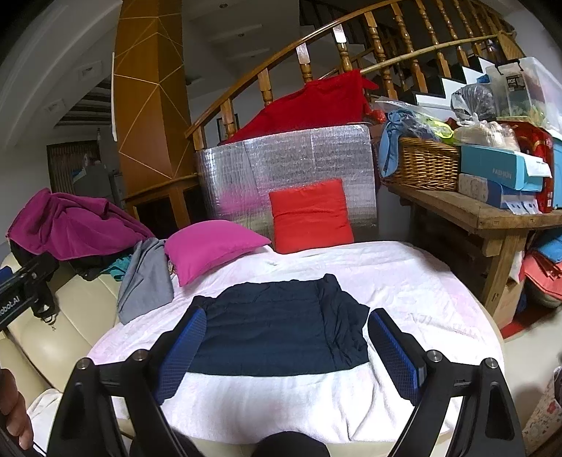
**depth from camera for the wicker basket at (423, 163)**
roughly 30.5 inches

**Could you estimate how far the dark navy quilted garment at (281, 328) is from the camera?**
roughly 21.3 inches

**What's the distance from my viewpoint to the grey garment at (144, 280)?**
roughly 32.4 inches

**How much extra distance from the camera does the red cushion at (309, 214) have compared with the pink cushion at (211, 247)?**
roughly 11.9 inches

